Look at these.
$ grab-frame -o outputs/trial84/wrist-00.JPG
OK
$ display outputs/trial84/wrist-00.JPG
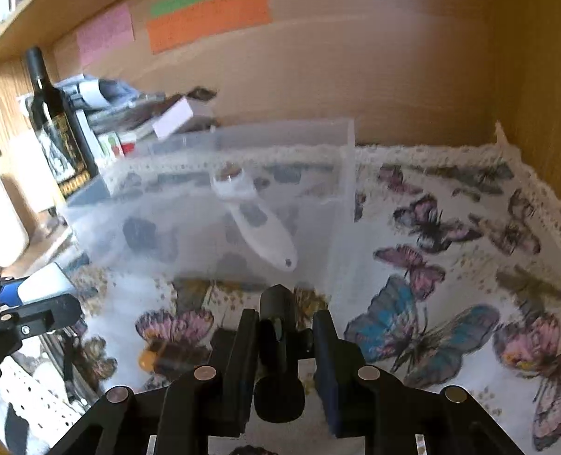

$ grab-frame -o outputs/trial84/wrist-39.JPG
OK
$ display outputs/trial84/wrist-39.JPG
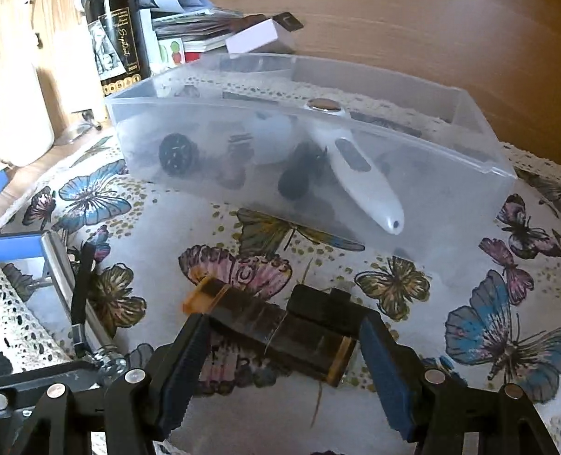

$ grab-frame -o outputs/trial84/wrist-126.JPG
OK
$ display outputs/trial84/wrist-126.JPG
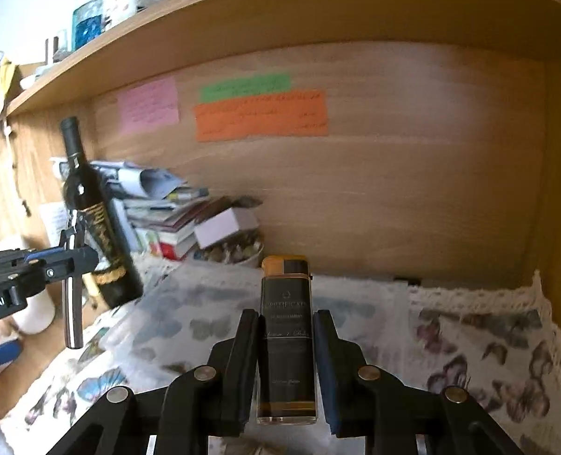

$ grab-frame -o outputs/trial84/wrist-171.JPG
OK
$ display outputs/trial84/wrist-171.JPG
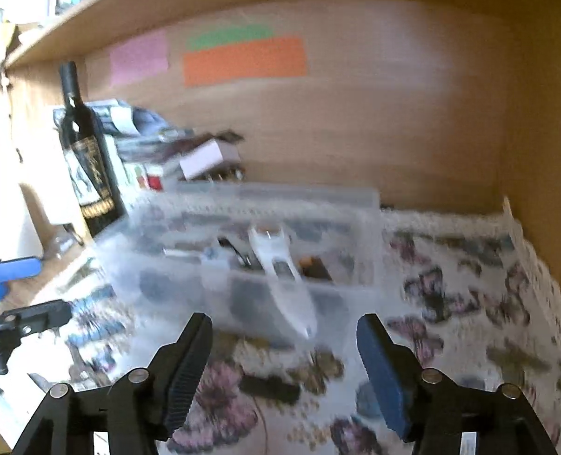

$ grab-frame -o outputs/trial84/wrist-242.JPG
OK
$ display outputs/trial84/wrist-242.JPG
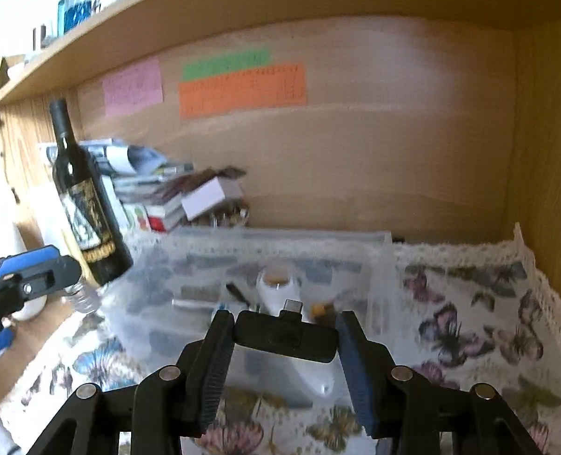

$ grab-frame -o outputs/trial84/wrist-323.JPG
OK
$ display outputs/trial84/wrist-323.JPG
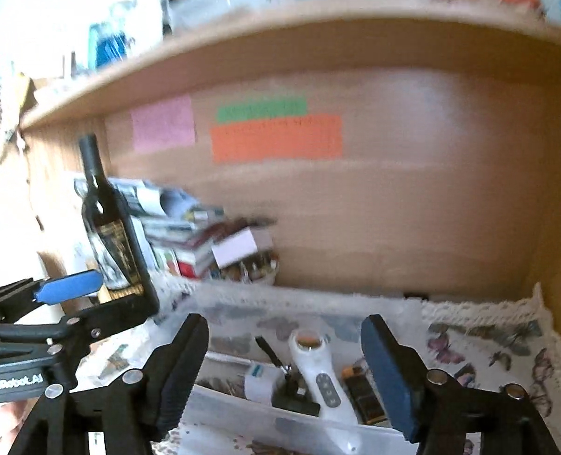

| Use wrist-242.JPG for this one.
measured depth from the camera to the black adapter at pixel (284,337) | 113 mm |
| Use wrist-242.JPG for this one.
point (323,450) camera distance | 155 mm |
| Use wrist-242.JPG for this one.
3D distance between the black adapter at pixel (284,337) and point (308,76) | 354 mm |
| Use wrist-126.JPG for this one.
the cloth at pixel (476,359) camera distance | 224 mm |
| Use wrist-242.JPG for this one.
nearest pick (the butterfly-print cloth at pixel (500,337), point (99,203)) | the butterfly-print cloth at pixel (500,337) |
